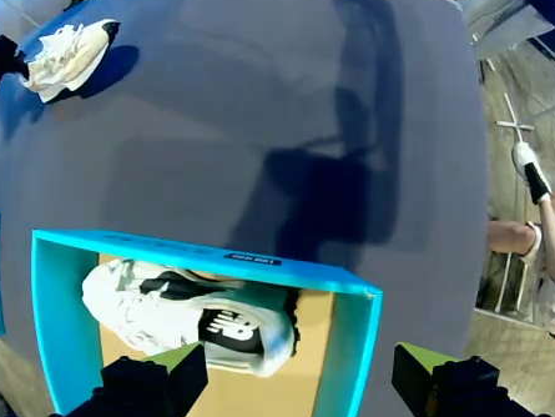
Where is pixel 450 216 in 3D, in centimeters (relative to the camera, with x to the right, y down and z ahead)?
(25.5, 0.4, 33.0)

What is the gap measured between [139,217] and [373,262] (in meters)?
0.333

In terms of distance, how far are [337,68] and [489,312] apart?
1.335 meters

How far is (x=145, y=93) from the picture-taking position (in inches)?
14.53

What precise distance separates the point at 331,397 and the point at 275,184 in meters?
0.271

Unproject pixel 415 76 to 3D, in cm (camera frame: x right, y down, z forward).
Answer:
(22.0, -23.0, 35.8)

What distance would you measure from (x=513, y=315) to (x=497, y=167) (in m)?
0.849

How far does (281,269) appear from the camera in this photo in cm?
22.2

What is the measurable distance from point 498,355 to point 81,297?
193.4 cm

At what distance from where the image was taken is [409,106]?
1.152ft

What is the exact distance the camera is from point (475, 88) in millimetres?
356

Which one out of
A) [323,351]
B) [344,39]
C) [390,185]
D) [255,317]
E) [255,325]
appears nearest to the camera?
[255,317]

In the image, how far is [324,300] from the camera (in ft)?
1.045

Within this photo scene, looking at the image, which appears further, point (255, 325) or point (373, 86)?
point (373, 86)

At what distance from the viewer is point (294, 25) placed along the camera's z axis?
1.227 ft

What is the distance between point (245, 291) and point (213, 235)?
0.092 m

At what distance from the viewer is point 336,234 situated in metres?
0.332

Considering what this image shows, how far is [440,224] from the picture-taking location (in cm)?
32.9

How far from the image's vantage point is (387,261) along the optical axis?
1.069ft

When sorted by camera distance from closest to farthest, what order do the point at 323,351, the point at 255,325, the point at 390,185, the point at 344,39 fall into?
the point at 255,325 → the point at 323,351 → the point at 390,185 → the point at 344,39

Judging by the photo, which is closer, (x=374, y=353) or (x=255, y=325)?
(x=255, y=325)

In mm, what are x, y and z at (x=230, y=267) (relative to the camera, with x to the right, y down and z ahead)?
(-36, 44, 192)

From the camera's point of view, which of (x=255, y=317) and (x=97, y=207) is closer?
(x=255, y=317)
